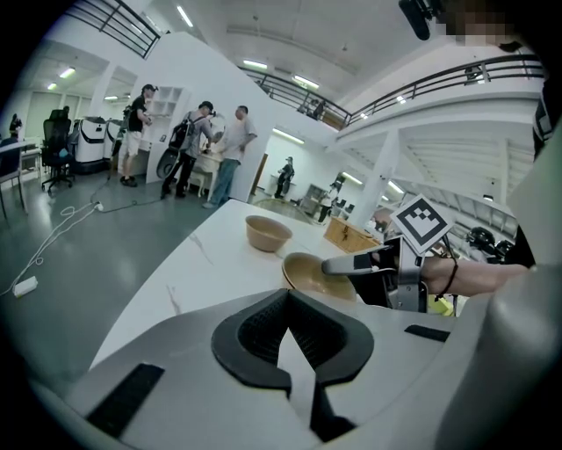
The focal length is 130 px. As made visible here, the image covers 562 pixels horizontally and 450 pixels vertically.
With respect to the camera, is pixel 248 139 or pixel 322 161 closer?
pixel 248 139

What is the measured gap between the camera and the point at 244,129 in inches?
72.25

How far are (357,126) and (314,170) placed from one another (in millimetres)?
2564

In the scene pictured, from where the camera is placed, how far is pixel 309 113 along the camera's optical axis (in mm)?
3494

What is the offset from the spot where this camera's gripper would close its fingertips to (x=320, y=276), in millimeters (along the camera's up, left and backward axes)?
(-42, -56, -116)

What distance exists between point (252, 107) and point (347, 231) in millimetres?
2780

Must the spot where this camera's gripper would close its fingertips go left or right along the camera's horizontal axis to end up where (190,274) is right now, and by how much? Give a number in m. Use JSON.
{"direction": "left", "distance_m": 0.141}

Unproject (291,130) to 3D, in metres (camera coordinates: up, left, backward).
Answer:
(3.296, -0.229, -4.144)

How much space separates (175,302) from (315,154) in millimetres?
5598

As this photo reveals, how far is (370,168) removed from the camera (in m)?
3.927

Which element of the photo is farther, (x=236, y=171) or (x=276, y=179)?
(x=276, y=179)

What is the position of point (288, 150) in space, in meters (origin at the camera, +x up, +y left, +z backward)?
(2.750, -0.145, -4.646)

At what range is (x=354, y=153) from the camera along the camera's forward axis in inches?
147.68

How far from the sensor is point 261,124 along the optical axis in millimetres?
2145

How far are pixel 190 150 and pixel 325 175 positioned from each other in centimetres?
474.1

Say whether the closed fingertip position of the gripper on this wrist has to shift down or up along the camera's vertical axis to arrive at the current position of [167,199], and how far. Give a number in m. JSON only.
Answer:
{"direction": "up", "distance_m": 0.403}

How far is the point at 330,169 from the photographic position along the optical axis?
5017mm

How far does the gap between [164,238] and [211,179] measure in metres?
1.455

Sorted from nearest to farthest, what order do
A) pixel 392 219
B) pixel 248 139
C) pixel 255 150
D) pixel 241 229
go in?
1. pixel 392 219
2. pixel 241 229
3. pixel 248 139
4. pixel 255 150

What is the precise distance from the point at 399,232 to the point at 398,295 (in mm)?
82

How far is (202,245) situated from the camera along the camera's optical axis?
8.78 inches

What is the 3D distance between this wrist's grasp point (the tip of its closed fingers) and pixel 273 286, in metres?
0.112

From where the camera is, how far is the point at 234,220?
1.261 feet

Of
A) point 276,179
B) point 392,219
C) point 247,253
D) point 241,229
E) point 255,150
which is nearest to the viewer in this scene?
point 392,219

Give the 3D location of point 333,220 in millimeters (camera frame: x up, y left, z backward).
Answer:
(15, -209, -551)

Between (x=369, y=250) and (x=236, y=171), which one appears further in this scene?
(x=236, y=171)

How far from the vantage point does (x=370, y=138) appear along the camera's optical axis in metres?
2.246
